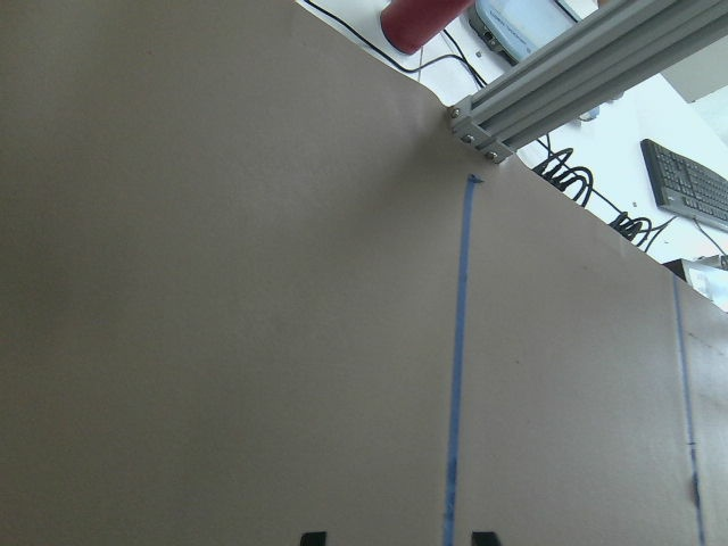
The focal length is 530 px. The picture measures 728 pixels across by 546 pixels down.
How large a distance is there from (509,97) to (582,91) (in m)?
0.06

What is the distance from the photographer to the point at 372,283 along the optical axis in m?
0.38

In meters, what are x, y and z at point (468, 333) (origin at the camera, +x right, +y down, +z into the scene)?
(0.083, 0.047, 0.426)

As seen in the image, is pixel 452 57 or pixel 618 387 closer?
pixel 618 387

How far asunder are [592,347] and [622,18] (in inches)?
12.18

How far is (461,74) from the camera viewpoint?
72.0cm

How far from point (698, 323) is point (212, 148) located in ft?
2.27

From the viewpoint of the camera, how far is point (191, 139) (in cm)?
32.1

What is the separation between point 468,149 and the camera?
49.2cm

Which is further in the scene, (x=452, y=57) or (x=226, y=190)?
(x=452, y=57)

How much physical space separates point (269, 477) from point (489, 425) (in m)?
0.19

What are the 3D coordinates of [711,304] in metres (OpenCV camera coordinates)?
(0.505, 0.041, 0.768)

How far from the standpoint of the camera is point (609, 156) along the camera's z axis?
3.124 feet

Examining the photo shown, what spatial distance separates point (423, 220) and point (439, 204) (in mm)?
28

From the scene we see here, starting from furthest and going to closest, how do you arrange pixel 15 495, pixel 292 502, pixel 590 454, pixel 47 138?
pixel 590 454 > pixel 292 502 > pixel 47 138 > pixel 15 495

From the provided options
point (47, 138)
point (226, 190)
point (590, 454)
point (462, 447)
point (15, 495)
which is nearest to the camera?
point (15, 495)

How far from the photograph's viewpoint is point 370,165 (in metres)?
0.41

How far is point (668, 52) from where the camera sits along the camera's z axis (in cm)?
37.4

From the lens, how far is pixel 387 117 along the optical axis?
437 mm

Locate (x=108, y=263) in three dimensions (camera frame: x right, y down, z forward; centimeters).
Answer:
(-13.1, -0.7, 27.1)

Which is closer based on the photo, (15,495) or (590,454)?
(15,495)

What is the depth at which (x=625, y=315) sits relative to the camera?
597 mm

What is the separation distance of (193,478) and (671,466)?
1.731ft
